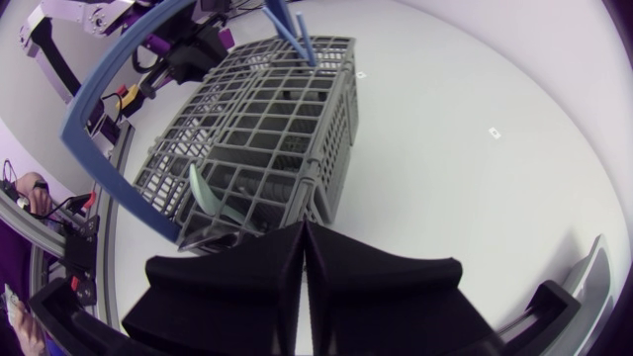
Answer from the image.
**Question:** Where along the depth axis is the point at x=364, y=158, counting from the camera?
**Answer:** about 0.256 m

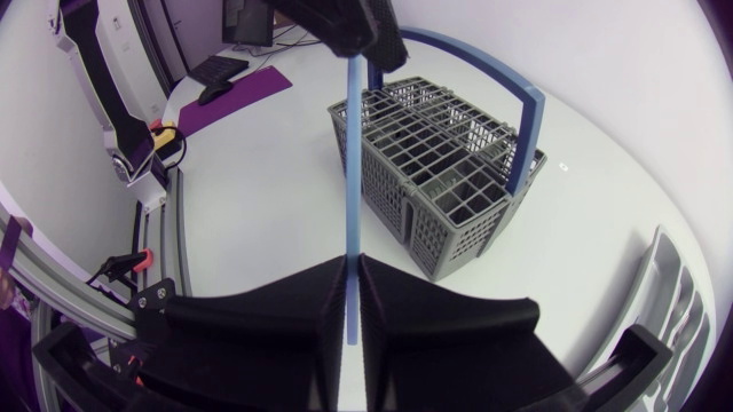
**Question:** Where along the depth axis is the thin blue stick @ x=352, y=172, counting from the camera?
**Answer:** about 0.103 m

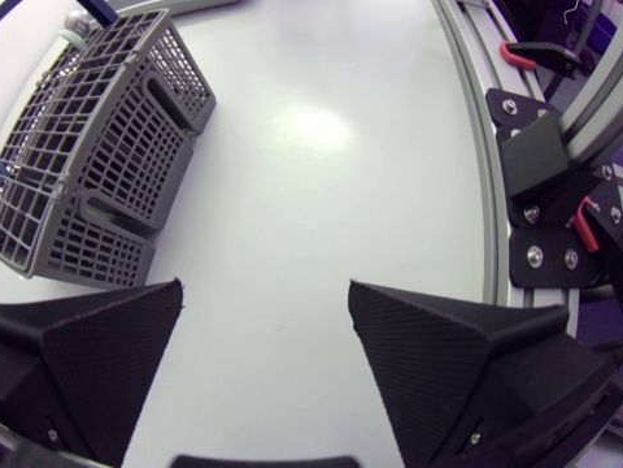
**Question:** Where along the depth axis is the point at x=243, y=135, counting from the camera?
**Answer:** about 0.254 m

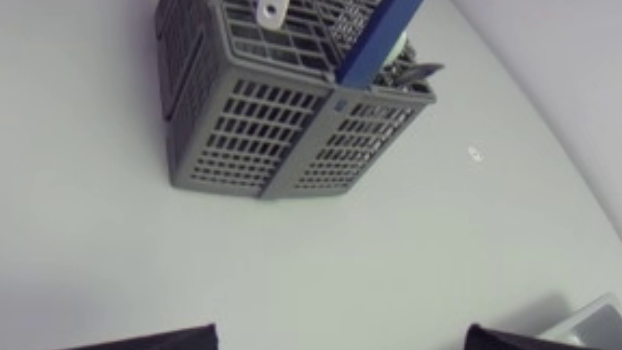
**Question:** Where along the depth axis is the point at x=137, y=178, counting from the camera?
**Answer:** about 0.317 m

